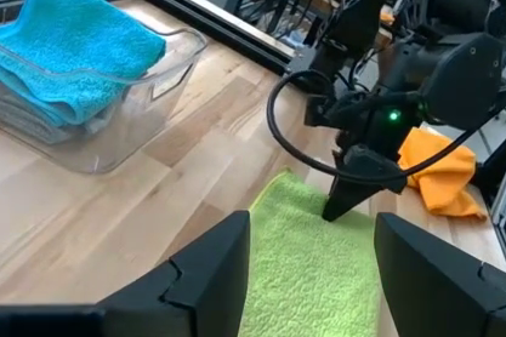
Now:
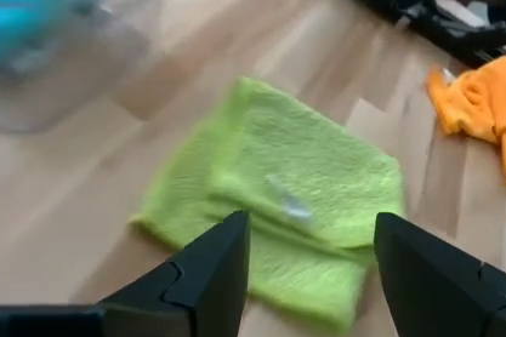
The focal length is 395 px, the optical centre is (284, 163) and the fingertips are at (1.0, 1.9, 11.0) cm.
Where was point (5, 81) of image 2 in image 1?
[81, 139]
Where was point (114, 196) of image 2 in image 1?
[160, 216]
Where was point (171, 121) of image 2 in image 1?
[188, 168]
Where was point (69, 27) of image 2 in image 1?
[120, 105]
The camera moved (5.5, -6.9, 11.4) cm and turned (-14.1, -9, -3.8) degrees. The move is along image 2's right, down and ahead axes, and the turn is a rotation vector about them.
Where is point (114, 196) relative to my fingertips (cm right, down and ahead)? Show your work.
Same point in image 1: (160, 216)
Lens distortion: small
Corrected for the turn = (160, 216) rotated by (14.1, 9, 3.8) degrees = (226, 112)
Disparity in x = 226 - 114 = 112 px
Pixels from centre = 226 - 284 = -58 px
Depth = (focal length * move right - pixels from centre * move ahead) / disparity = (395 * 5.5 - (-58) * 11.4) / 112 = (2172.5 - (-661.2)) / 112 = 2833.7 / 112 = 25.3 cm
Right of the camera = (x - centre x) * depth / focal length = (114 - 284) * 25.3 / 395 = -10.9 cm
Down from the camera = (y - centre y) * depth / focal length = (196 - 163) * 25.3 / 395 = 2.1 cm
From the fingertips = (right, down, depth) - fingertips = (-10.9, 2.1, 25.3) - (1.0, 1.9, 11.0) = (-11.9, 0.2, 14.3) cm
Would the fingertips close on that exact spot? no
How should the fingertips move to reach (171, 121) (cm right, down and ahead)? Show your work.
Same point in image 1: (188, 168)
Lens distortion: small
Corrected for the turn = (188, 168) rotated by (14.1, 9, 3.8) degrees = (253, 66)
Disparity in x = 253 - 171 = 82 px
Pixels from centre = 253 - 284 = -31 px
Depth = (focal length * move right - pixels from centre * move ahead) / disparity = (395 * 5.5 - (-31) * 11.4) / 82 = (2172.5 - (-353.4)) / 82 = 2525.9 / 82 = 30.8 cm
Right of the camera = (x - centre x) * depth / focal length = (171 - 284) * 30.8 / 395 = -8.8 cm
Down from the camera = (y - centre y) * depth / focal length = (121 - 163) * 30.8 / 395 = -3.3 cm
From the fingertips = (right, down, depth) - fingertips = (-8.8, -3.3, 30.8) - (1.0, 1.9, 11.0) = (-9.8, -5.2, 19.8) cm
Would the fingertips close on that exact spot? no
